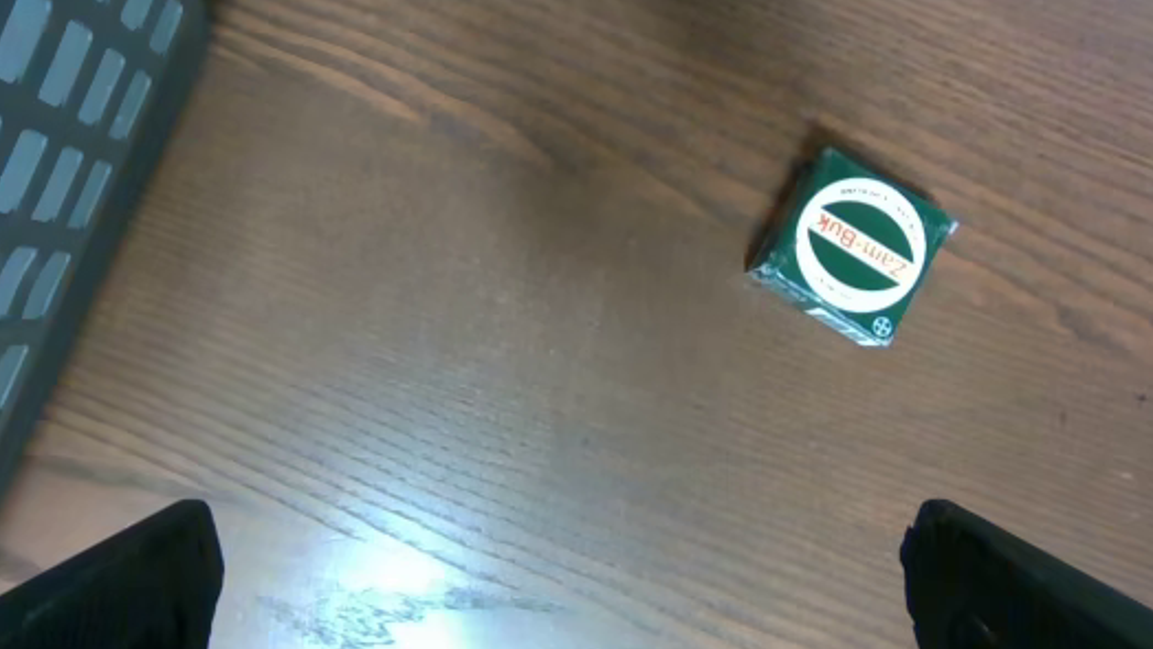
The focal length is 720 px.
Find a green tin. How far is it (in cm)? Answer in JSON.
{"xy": [846, 256], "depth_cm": 29.6}
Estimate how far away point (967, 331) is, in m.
0.323
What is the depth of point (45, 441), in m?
0.300
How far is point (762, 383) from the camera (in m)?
0.317
